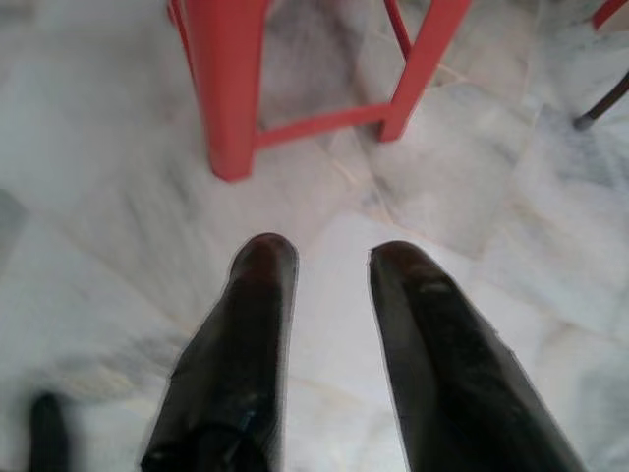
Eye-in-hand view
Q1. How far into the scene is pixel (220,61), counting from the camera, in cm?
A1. 34.7

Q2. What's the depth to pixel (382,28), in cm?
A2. 69.5

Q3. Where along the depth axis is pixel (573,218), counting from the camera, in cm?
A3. 74.6

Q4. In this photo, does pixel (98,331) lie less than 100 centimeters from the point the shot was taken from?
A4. Yes.

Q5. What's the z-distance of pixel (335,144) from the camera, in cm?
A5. 66.1

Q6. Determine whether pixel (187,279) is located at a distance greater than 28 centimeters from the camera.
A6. Yes.

